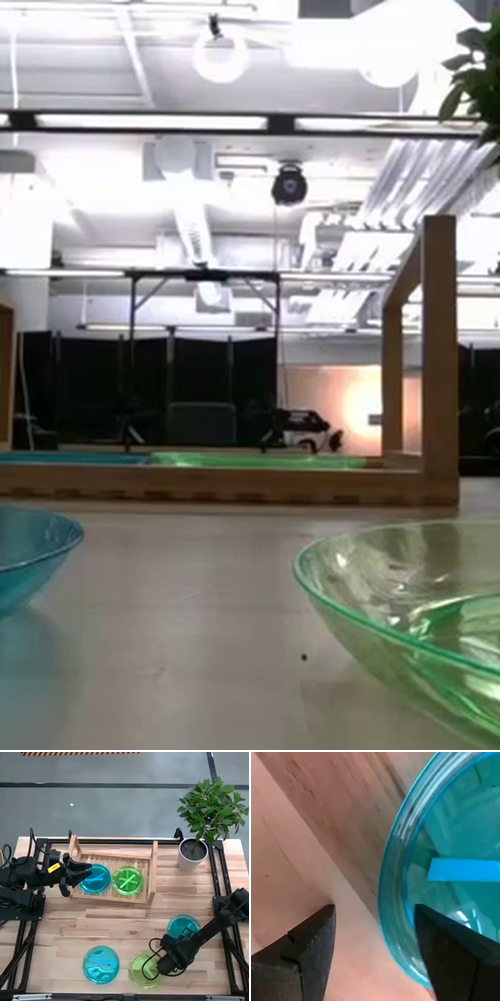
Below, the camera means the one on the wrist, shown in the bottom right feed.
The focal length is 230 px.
[request] What is the up/down distance the TCP must travel in the tool frame to align with the cyan plate at <456, 833> (mm)?
[reply] up 37mm
[request] How far does the hand have to reach forward to get level with the cyan plate at <456, 833> (mm)?
[reply] 13mm
[request] Can you see if the cyan plate at <456, 833> is left of the fingertips?
[reply] no
